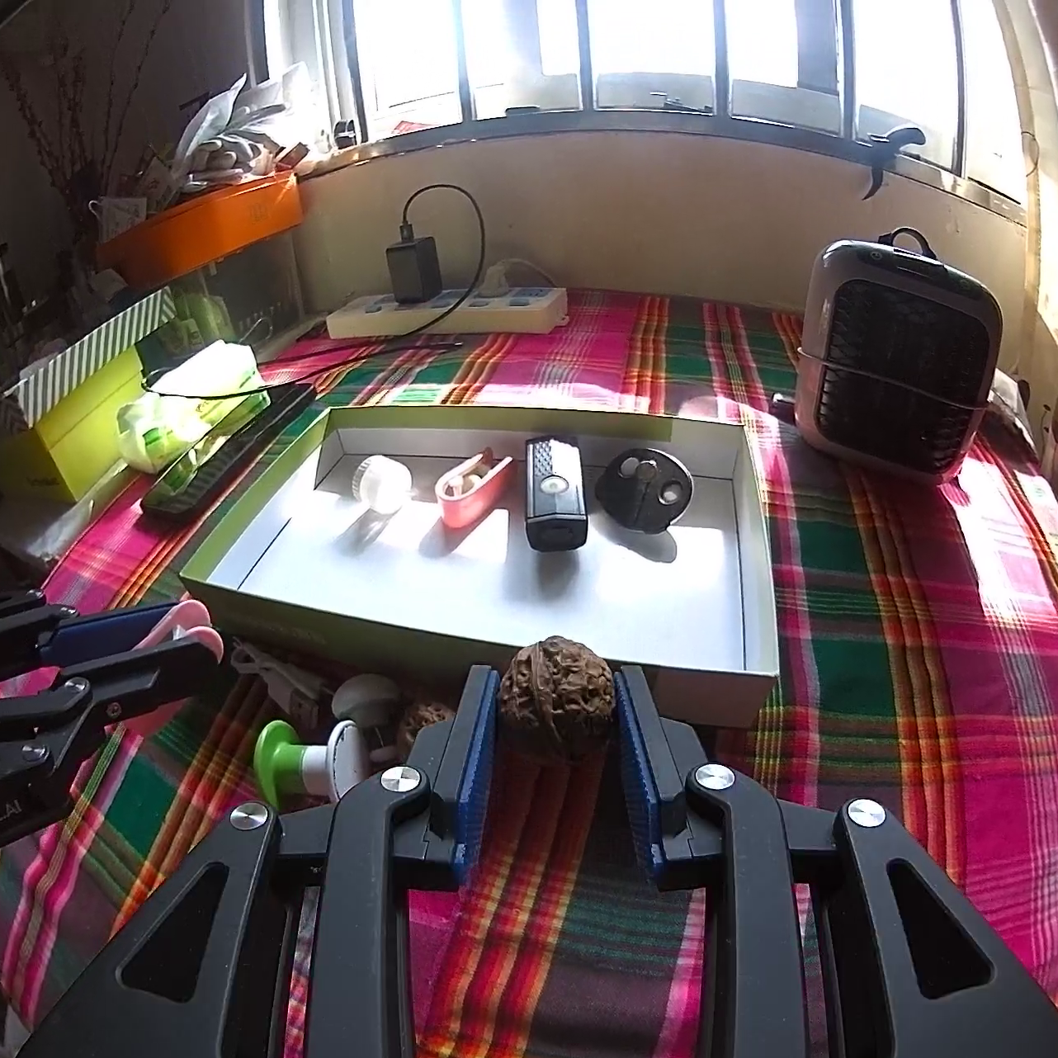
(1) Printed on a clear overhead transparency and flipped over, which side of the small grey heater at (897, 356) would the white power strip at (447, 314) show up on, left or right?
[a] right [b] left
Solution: [a]
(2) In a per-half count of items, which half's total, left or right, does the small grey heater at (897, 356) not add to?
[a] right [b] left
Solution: [b]
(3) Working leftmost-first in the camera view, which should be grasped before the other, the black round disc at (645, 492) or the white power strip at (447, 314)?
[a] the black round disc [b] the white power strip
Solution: [b]
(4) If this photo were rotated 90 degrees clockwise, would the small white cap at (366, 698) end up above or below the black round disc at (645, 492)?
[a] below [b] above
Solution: [b]
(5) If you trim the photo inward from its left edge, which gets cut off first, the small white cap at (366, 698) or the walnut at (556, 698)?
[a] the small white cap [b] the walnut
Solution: [a]
